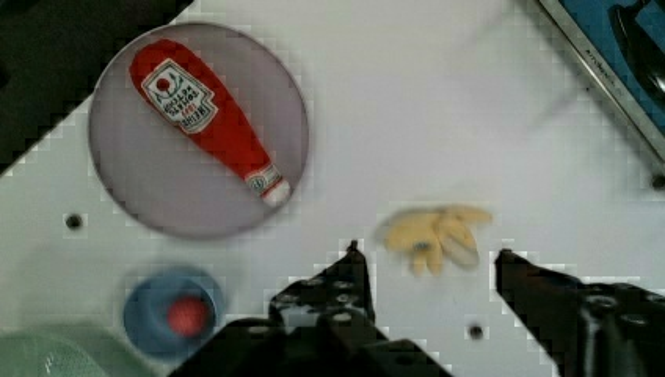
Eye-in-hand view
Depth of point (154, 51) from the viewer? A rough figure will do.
51 cm.
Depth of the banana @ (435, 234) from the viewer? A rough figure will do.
57 cm.
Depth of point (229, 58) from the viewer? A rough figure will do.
57 cm.
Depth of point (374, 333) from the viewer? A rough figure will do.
10 cm.
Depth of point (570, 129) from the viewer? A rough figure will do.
58 cm.
